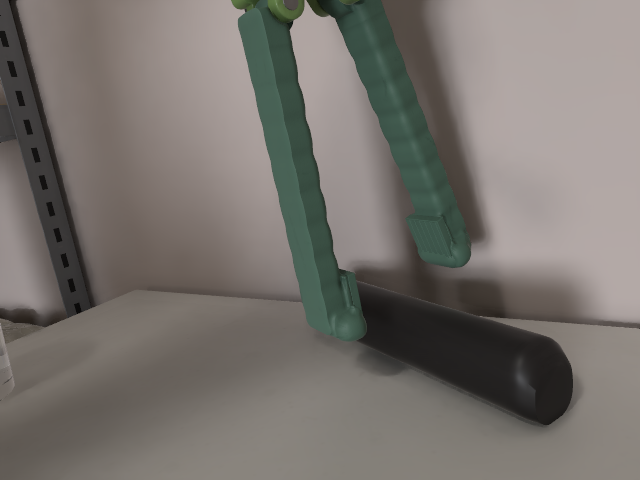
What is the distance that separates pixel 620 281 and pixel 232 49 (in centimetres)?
40.3

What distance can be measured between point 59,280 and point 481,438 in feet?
2.095

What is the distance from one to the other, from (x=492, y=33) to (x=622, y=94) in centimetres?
10.0

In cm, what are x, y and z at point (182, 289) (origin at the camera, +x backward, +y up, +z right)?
(-63.5, -6.4, -17.8)

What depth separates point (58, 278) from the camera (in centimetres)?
70.3

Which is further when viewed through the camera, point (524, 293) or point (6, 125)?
point (6, 125)

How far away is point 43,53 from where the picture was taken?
65.7 cm

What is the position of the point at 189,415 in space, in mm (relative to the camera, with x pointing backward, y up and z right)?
(-331, -118, -88)

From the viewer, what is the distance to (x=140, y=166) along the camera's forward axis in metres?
0.614

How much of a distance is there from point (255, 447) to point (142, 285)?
17.63 inches

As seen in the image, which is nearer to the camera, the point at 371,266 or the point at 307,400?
the point at 307,400

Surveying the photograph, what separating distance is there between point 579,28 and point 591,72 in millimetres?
31

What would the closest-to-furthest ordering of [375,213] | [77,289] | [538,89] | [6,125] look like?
[538,89] → [375,213] → [6,125] → [77,289]

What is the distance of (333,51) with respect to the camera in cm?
43.7

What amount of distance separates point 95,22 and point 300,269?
472 millimetres

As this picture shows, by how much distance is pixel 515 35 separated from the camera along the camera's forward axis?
0.358 meters

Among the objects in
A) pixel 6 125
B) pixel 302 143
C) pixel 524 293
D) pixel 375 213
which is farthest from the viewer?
pixel 6 125

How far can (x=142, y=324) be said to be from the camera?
0.524m

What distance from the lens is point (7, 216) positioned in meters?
0.827

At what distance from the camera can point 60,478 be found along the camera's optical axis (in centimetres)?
28.5

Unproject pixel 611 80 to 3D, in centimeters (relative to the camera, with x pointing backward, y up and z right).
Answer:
(-33.5, 10.9, 19.8)

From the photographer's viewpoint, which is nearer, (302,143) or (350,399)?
(302,143)

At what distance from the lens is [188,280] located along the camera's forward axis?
0.624 meters
